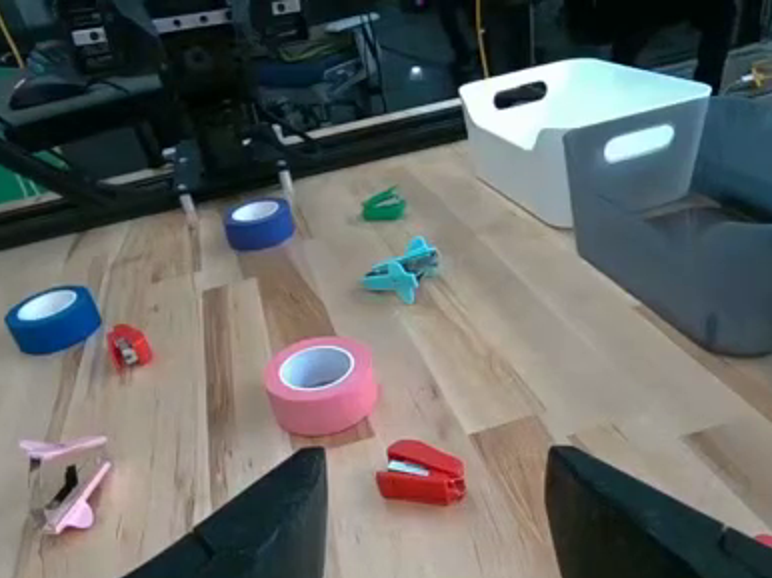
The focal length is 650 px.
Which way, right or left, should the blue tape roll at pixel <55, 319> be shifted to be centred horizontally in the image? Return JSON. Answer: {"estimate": "right"}
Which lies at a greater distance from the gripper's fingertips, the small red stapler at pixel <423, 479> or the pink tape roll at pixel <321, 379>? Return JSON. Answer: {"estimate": "pink tape roll"}
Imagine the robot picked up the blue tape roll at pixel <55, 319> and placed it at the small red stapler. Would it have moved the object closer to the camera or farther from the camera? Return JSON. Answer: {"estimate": "closer"}
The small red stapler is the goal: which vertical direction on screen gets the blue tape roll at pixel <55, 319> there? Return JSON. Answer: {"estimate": "down"}
